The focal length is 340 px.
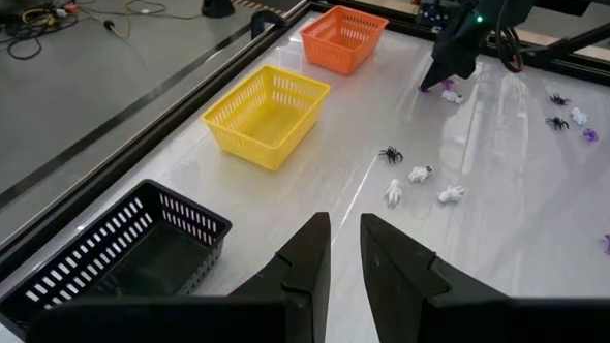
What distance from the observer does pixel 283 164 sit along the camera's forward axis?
0.446 meters

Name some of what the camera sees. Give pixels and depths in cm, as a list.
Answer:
- black basket (118,253): 34.2 cm

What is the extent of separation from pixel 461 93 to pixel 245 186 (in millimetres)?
410

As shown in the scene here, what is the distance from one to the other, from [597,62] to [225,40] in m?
2.321

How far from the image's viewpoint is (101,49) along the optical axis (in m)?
2.355

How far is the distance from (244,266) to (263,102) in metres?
0.264

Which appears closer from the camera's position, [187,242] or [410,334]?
[410,334]

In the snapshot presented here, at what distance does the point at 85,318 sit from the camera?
0.036 metres

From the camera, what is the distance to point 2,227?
1.390 m

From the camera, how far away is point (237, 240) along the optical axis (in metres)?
0.369

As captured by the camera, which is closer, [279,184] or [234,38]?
[279,184]

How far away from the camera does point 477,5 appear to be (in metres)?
0.427

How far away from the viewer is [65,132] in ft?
5.889

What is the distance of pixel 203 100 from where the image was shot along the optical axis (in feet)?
1.729

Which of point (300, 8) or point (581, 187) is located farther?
point (300, 8)

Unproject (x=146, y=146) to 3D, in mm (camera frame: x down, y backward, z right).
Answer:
(-34, -450, -210)

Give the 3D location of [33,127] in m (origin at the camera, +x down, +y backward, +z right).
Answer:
(-0.234, -1.812, -1.440)

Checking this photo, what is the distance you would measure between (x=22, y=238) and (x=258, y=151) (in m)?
0.257
